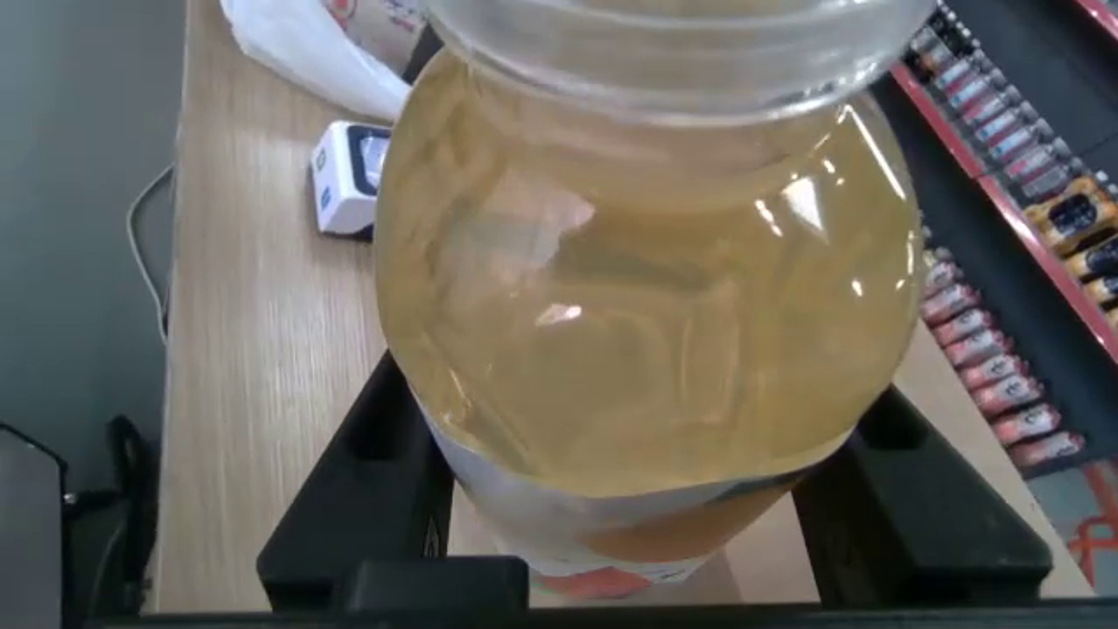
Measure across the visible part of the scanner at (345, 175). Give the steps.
Real size ≈ 10.6 cm
Opposite edges: (336, 235), (354, 123)
Apparent size = sqrt((354 - 336)^2 + (235 - 123)^2) = 113 px
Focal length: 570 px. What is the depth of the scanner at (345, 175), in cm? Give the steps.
Distance = focal length * real size / apparent size = 570 * 10.6 / 113 = 53.5 cm
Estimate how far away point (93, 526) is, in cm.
86.6
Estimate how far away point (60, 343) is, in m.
0.968
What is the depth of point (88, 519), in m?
0.867
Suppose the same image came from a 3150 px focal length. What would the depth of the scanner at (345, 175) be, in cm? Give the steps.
Distance = focal length * real size / apparent size = 3150 * 10.6 / 113 = 295.5 cm
